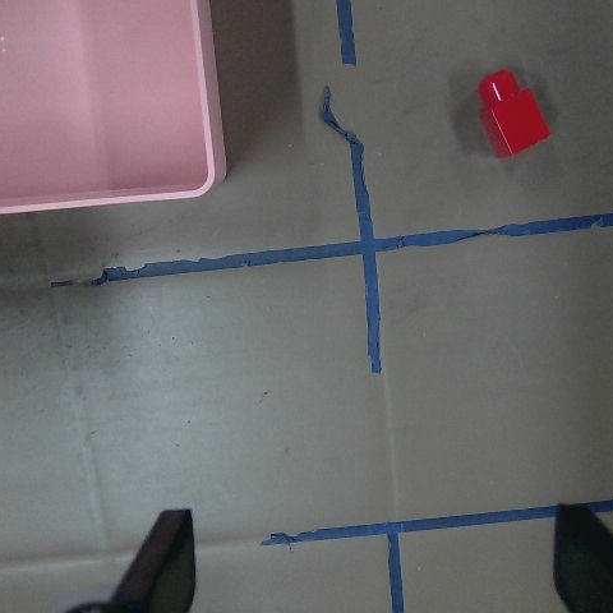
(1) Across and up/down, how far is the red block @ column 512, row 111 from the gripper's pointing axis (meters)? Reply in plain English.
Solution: In the tool frame, pointing the fingers straight at the red block @ column 512, row 111 calls for a shift of 0.117 m to the right and 0.164 m up.
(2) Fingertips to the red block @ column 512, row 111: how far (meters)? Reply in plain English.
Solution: Right now, the red block @ column 512, row 111 is 0.340 m from the gripper tips.
